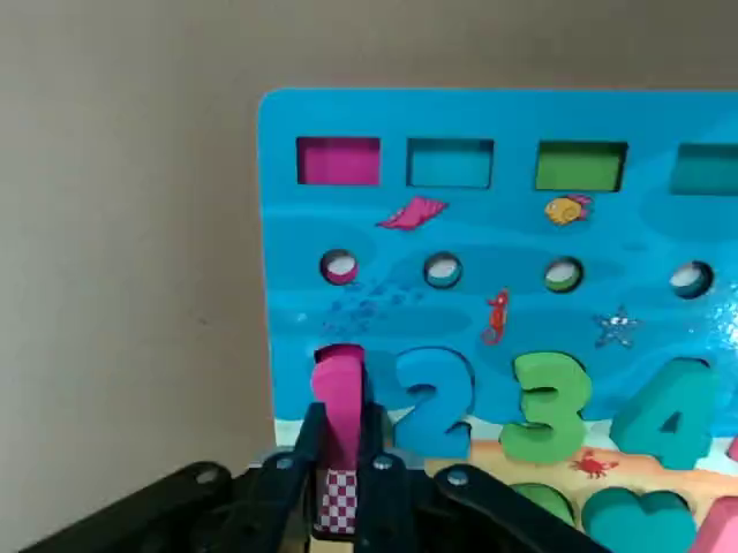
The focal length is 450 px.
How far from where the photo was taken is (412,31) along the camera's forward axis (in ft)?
0.412

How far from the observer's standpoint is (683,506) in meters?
0.154

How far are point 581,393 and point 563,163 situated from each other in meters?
0.073

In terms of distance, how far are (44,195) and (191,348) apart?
0.232 feet

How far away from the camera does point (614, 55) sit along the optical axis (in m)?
0.123

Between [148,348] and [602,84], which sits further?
[148,348]

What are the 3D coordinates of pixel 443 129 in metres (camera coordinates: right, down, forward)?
(0.021, -0.044, 0.128)

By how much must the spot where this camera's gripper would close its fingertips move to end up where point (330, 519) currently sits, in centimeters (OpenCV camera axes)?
(-0.8, 4.1, 1.7)

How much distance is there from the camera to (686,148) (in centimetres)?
12.7

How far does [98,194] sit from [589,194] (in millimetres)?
155

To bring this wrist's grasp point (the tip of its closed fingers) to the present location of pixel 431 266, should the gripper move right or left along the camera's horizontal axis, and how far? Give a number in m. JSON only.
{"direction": "right", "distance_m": 0.027}

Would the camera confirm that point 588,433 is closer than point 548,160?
No

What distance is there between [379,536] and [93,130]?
14.4cm

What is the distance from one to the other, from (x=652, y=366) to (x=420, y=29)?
127 millimetres

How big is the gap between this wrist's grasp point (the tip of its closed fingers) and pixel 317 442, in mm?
35

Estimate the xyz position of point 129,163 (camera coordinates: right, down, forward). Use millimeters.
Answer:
(-78, -39, 143)

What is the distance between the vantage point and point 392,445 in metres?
0.156

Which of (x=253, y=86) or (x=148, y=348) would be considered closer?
(x=253, y=86)

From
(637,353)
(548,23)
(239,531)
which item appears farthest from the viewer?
(637,353)

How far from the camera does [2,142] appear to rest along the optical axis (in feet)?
0.473

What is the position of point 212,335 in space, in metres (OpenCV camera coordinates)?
(-0.056, 0.019, 0.159)

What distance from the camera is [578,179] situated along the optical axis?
13.1 cm

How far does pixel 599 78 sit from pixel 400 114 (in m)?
0.057

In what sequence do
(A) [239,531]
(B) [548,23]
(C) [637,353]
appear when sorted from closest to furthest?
(A) [239,531]
(B) [548,23]
(C) [637,353]

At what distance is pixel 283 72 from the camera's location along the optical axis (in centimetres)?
13.1

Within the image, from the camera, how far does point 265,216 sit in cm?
13.8

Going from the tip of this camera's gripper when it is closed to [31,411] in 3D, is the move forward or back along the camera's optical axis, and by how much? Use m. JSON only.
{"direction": "forward", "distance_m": 0.019}
